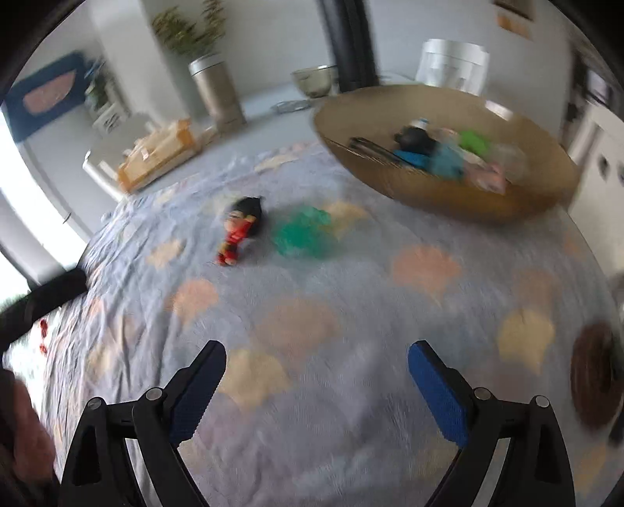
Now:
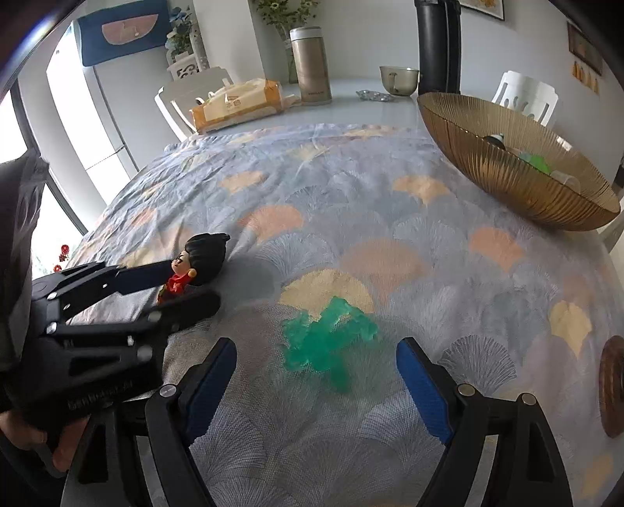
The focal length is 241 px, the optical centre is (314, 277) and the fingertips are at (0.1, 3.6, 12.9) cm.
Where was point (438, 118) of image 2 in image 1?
[329, 142]
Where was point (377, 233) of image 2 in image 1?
[287, 294]
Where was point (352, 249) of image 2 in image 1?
[263, 319]
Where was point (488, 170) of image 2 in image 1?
[393, 189]
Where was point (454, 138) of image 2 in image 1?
[349, 160]
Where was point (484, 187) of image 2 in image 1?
[402, 202]
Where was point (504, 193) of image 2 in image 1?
[426, 204]
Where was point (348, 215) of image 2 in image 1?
[258, 278]
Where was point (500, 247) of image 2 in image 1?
[430, 269]
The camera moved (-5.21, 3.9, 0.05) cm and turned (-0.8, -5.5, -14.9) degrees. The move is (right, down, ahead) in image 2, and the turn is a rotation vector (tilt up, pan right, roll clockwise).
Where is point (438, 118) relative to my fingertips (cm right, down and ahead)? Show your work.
Match in image 1: (329, 142)
Lens distortion: too large to triangulate
Depth ≈ 14.5 cm
Right of the camera ≈ 10.1 cm
Down from the camera ≈ -12.9 cm
From the fingertips = (right, down, depth) - fingertips = (10.1, -12.9, 14.5) - (0.1, 3.6, 12.9) = (10.0, -16.5, 1.6) cm
Would the fingertips close on that exact spot? no
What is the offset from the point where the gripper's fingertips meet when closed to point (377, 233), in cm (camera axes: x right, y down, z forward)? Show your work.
Match in image 1: (287, 294)
Lens distortion: small
Corrected for the turn = (287, 294) rotated by (0.8, 5.5, 14.9) degrees = (307, 286)
Shift in x = 307 - 377 = -70 px
Pixels from centre = 307 - 314 = -7 px
Depth = (focal length * move right - pixels from centre * move ahead) / shift = (241 * (-5.21) - (-7) * 0.05) / (-70) = (-1255.61 - (-0.35)) / (-70) = -1255.26 / (-70) = 17.9 cm
Right of the camera ≈ 4.9 cm
Down from the camera ≈ -3.4 cm
From the fingertips = (right, down, depth) - fingertips = (4.9, -3.4, 17.9) - (0.1, 3.6, 12.9) = (4.8, -7.0, 5.0) cm
Would the fingertips close on that exact spot? no
